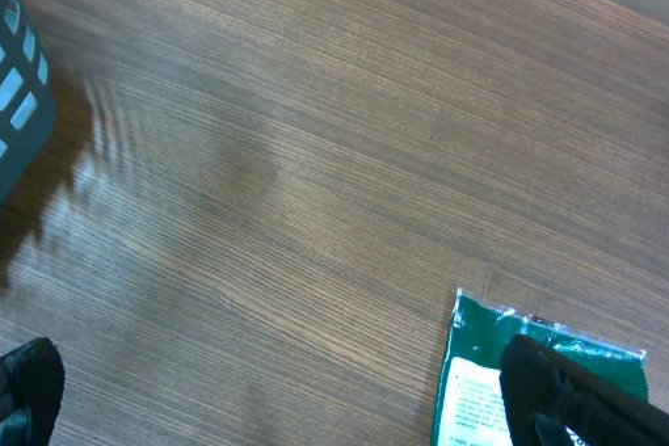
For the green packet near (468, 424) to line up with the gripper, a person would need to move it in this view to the left.
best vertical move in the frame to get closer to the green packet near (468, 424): down
